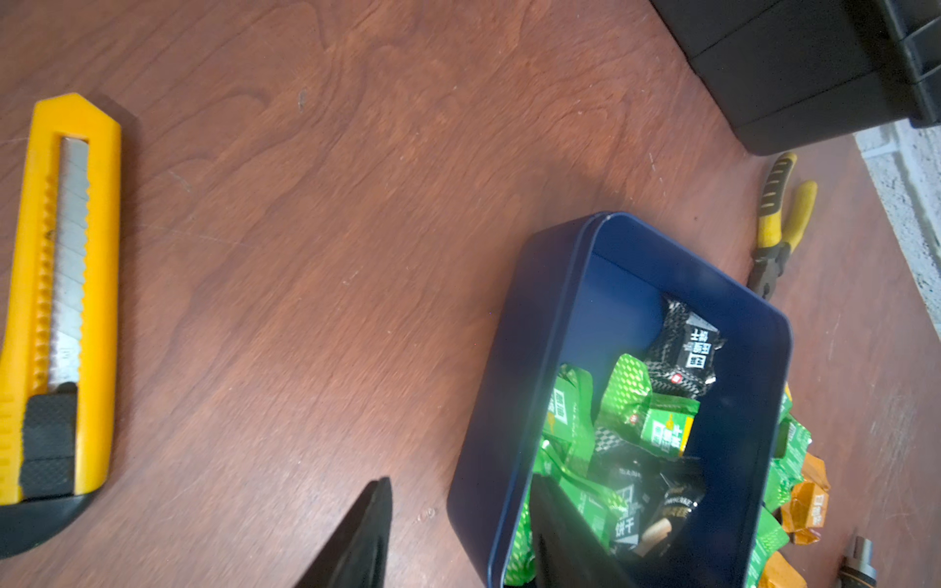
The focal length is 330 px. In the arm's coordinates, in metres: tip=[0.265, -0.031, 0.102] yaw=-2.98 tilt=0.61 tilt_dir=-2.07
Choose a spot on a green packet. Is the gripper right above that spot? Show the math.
Green packet: pixel (772, 537)
Going straight down, the gripper lands at: (398, 399)
Gap right in the image ≈ 0.328 m
Gap up in the image ≈ -0.149 m
Image right, in the arm's axes = (cos(yaw), sin(yaw)) = (cos(-2.98), sin(-2.98)) = (-0.987, -0.161)
Image up, in the arm's axes = (-sin(yaw), cos(yaw)) = (0.161, -0.987)
Move = gap right × image right + gap up × image up = 0.328 × (-0.987, -0.161) + (-0.149) × (0.161, -0.987) = (-0.348, 0.094) m
Goal = tip + move = (0.265, -0.031) + (-0.348, 0.094) = (-0.083, 0.063) m
Distance to move = √((-0.348)² + 0.094²) = 0.360 m
Lined up (within 0.02 m)? 0.360 ≥ 0.02, so no
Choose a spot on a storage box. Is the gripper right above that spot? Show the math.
Storage box: pixel (599, 266)
Going straight down, the gripper lands at: (398, 399)
Gap right in the image ≈ 0.138 m
Gap up in the image ≈ 0.072 m
Image right, in the arm's axes = (cos(yaw), sin(yaw)) = (cos(-2.98), sin(-2.98)) = (-0.987, -0.161)
Image up, in the arm's axes = (-sin(yaw), cos(yaw)) = (0.161, -0.987)
Move = gap right × image right + gap up × image up = 0.138 × (-0.987, -0.161) + 0.072 × (0.161, -0.987) = (-0.125, -0.093) m
Goal = tip + move = (0.265, -0.031) + (-0.125, -0.093) = (0.140, -0.124) m
Distance to move = √((-0.125)² + (-0.093)²) = 0.156 m
Lined up (within 0.02 m)? 0.156 ≥ 0.02, so no
